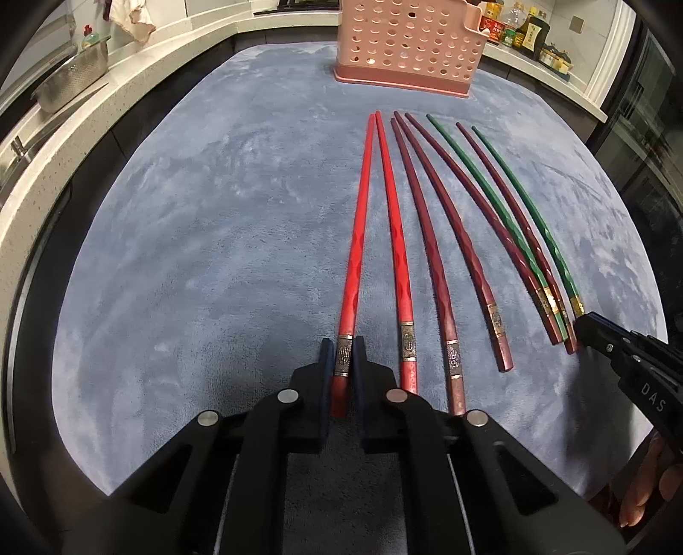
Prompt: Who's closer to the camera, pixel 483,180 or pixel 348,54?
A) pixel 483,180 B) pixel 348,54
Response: A

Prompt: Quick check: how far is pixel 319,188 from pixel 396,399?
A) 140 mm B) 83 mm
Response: A

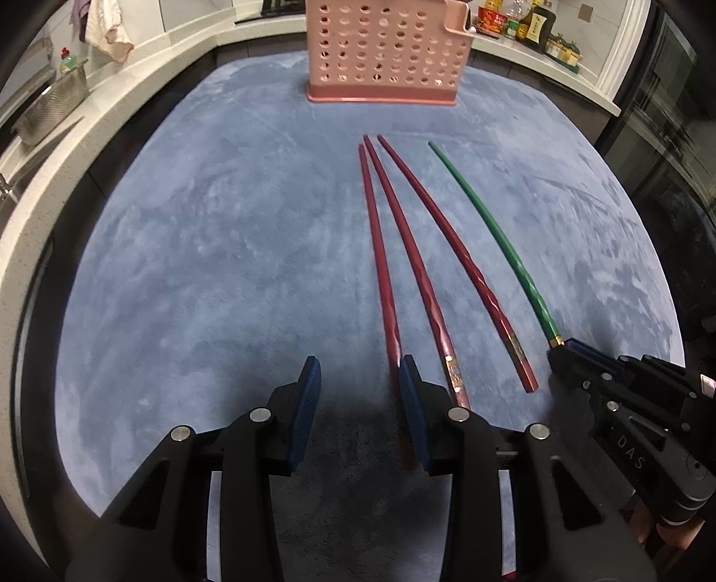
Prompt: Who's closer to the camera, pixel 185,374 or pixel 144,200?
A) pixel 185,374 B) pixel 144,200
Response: A

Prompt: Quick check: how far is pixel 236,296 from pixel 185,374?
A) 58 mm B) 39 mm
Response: A

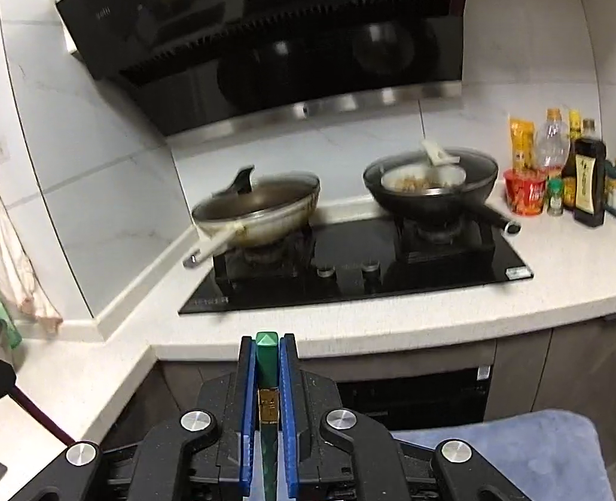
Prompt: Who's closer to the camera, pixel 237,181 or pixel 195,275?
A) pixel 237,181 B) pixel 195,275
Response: A

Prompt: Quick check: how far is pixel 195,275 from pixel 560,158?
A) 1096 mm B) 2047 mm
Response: A

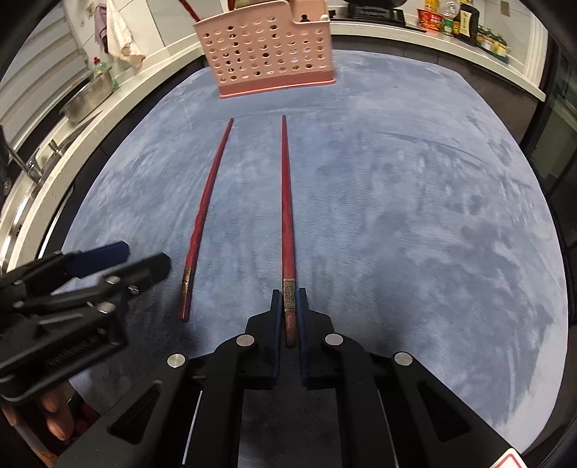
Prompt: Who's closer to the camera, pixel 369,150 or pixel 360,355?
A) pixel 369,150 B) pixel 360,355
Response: B

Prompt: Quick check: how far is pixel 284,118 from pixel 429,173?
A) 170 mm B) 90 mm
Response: A

